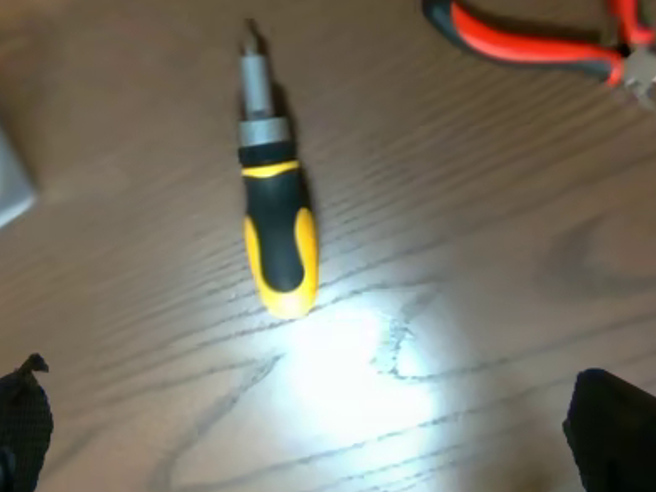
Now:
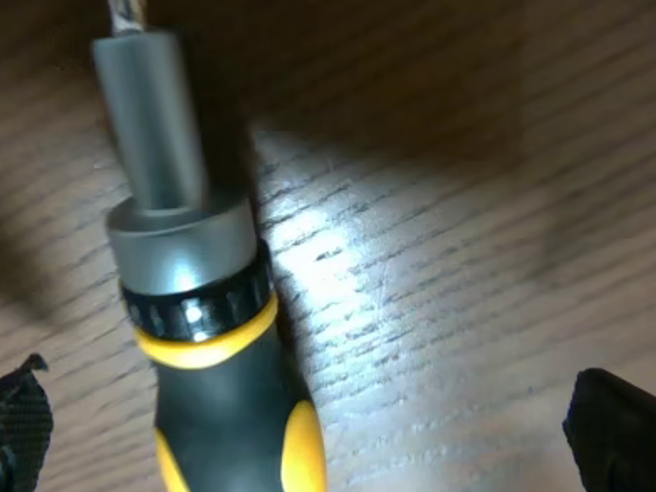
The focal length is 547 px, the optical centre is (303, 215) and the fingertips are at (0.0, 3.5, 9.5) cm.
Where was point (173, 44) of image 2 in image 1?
[262, 61]
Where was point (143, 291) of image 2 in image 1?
[246, 144]
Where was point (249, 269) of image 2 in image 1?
[286, 141]
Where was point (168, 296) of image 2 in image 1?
[253, 146]
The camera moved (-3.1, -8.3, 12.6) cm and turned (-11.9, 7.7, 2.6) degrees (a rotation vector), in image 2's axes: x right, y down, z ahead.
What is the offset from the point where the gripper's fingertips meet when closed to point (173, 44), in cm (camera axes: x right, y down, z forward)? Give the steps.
In image 1: (262, 61)
Lens distortion: small
With the camera's turn undone = (262, 61) rotated by (11.9, -7.7, -2.6) degrees = (169, -72)
Disparity in y = -72 - 44 = -116 px
Pixels from centre = -72 - 215 = -287 px
Depth = (focal length * move down - pixels from centre * move ahead) / disparity = (547 * (-8.3) - (-287) * 12.6) / (-116) = (-4540.1 - (-3616.2)) / (-116) = -923.9 / (-116) = 8.0 cm
Right of the camera = (x - centre x) * depth / focal length = (173 - 303) * 8.0 / 547 = -1.9 cm
Down from the camera = (y - centre y) * depth / focal length = (44 - 215) * 8.0 / 547 = -2.5 cm
Offset = (right, down, depth) - fingertips = (-1.9, -2.5, 8.0) - (0.0, 3.5, 9.5) = (-1.9, -6.0, -1.5) cm
Between the fingers? no
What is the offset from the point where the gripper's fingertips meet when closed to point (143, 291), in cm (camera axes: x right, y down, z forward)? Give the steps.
In image 1: (246, 144)
Lens distortion: small
With the camera's turn undone = (246, 144) rotated by (11.9, -7.7, -2.6) degrees = (159, 25)
Disparity in y = 25 - 291 = -266 px
Pixels from centre = 25 - 215 = -190 px
Depth = (focal length * move down - pixels from centre * move ahead) / disparity = (547 * (-8.3) - (-190) * 12.6) / (-266) = (-4540.1 - (-2394)) / (-266) = -2146.1 / (-266) = 8.1 cm
Right of the camera = (x - centre x) * depth / focal length = (143 - 303) * 8.1 / 547 = -2.4 cm
Down from the camera = (y - centre y) * depth / focal length = (291 - 215) * 8.1 / 547 = 1.1 cm
Offset = (right, down, depth) - fingertips = (-2.4, 1.1, 8.1) - (0.0, 3.5, 9.5) = (-2.4, -2.4, -1.4) cm
Between the fingers? no
